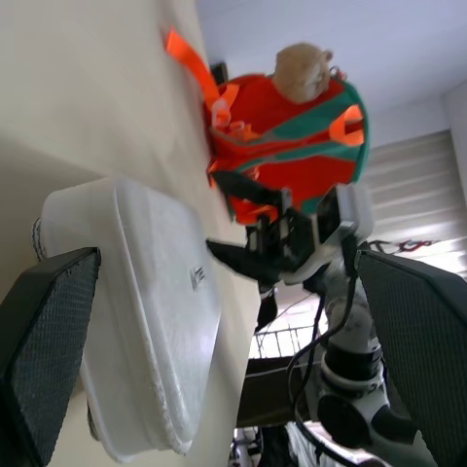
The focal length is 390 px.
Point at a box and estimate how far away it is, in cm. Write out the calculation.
Location: (153, 321)
Edges: (99, 180), (189, 449)
Size in the image = sqrt((189 - 99)^2 + (449 - 180)^2) = 284 px
Physical size: about 8.4 cm
Distance = focal length * physical size / size in the image = 390 * 8.4 / 284 = 11.5 cm
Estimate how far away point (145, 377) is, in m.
0.108
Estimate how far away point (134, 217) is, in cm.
11.5
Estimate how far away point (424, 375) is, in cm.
7.1
